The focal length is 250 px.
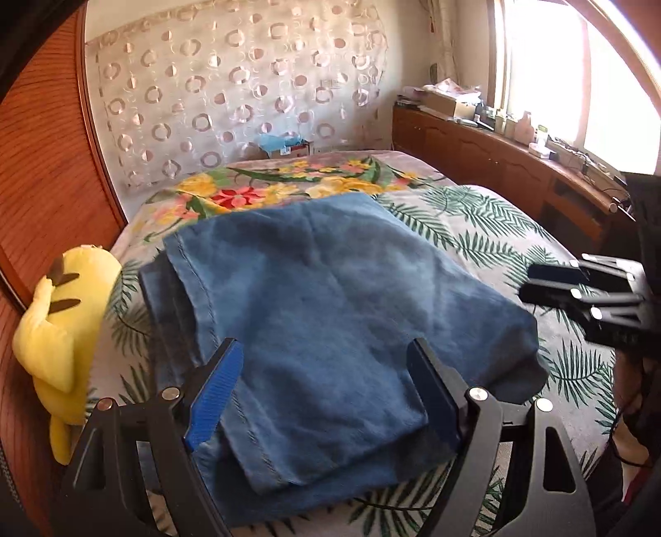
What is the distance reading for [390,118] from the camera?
5.918 feet

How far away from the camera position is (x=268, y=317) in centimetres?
17.8

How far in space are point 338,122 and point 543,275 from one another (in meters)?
1.97

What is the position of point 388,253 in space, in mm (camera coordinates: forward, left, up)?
(225, -59, 21)

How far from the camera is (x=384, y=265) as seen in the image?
0.702ft

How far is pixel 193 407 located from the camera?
0.07 meters

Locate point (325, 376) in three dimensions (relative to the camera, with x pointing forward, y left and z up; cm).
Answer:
(15.0, -0.1, -6.1)

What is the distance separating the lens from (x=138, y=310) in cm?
22.3

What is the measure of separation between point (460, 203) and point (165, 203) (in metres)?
1.04

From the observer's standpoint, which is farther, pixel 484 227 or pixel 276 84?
pixel 276 84

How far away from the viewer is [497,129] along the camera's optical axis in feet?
3.91

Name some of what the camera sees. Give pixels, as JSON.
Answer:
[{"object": "yellow plush toy", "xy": [62, 330]}]

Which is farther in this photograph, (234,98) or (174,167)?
(174,167)

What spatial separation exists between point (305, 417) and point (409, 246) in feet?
0.58

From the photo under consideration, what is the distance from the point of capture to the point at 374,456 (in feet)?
0.39

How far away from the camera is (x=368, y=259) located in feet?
0.71

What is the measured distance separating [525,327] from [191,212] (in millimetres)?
970

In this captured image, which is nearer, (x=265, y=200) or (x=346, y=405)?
(x=346, y=405)
